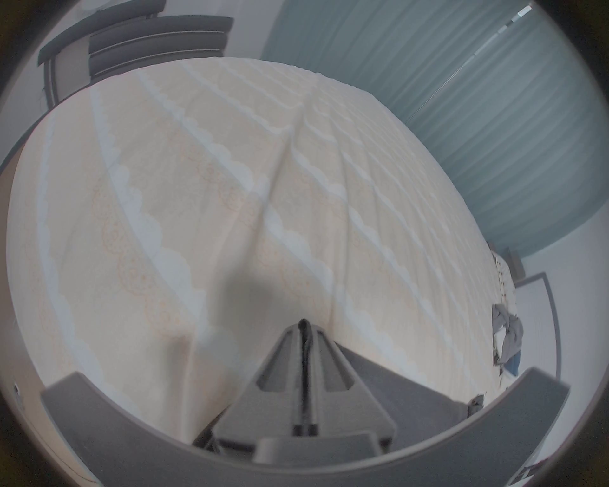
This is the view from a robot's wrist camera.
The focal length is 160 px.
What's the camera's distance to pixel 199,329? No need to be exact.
Approximately 7 centimeters.
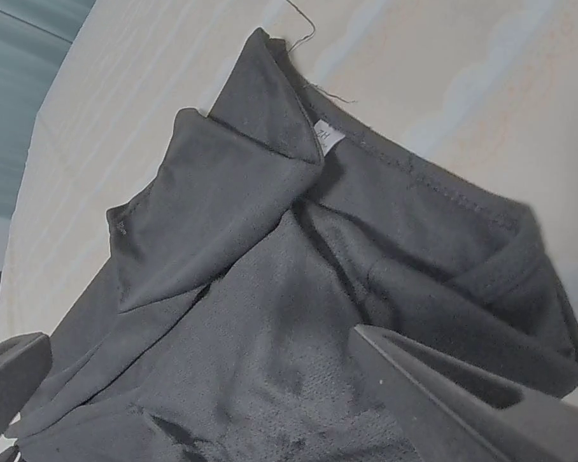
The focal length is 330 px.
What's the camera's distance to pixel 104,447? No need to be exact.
Approximately 22 centimeters.
